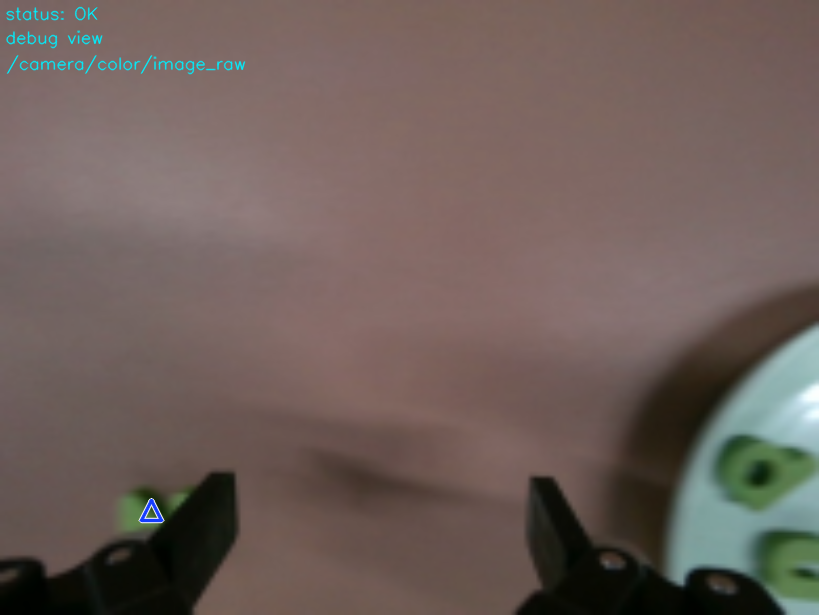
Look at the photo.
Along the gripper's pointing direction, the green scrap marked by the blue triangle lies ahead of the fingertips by 2.9 cm.
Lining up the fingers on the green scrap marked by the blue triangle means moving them 9.3 cm left and 1.9 cm down.
